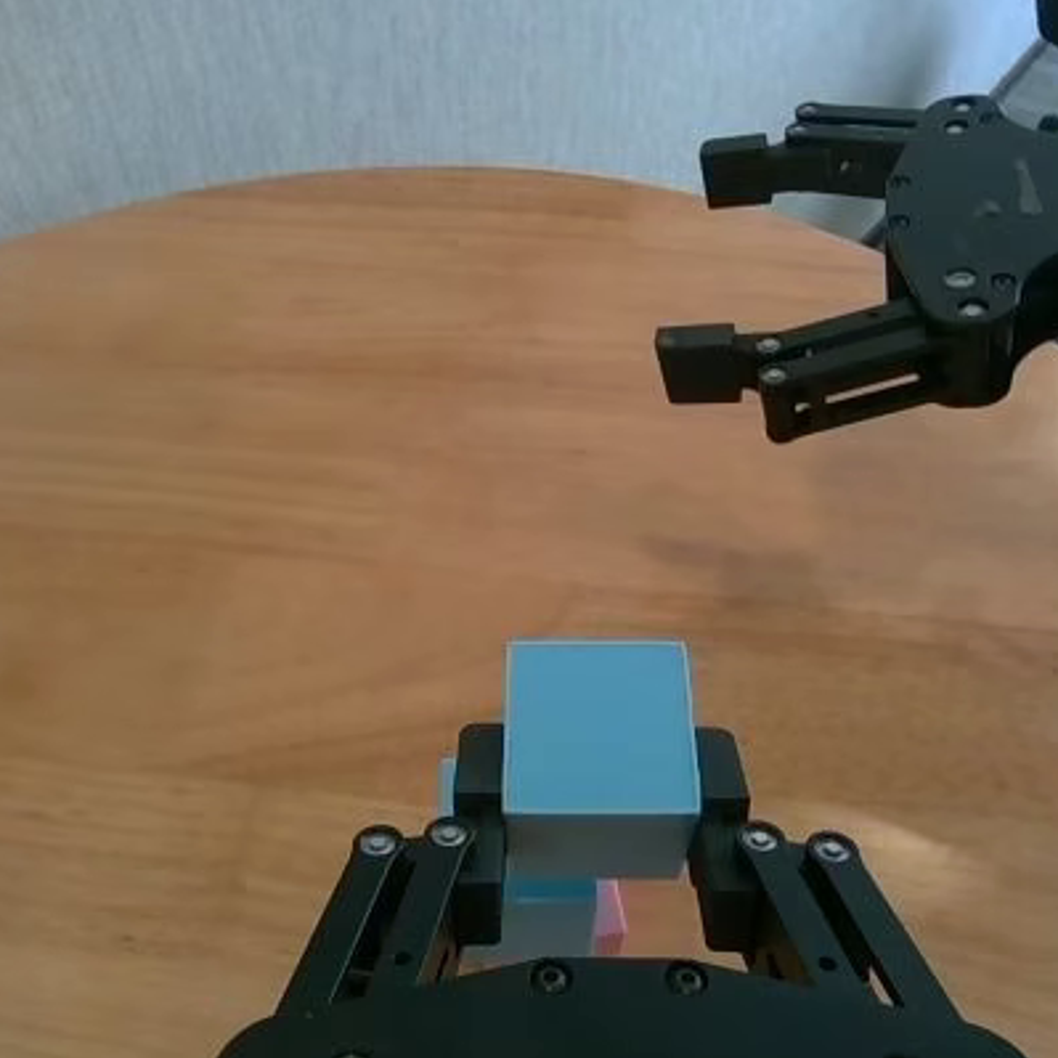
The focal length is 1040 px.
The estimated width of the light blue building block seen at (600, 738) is 0.030 meters.
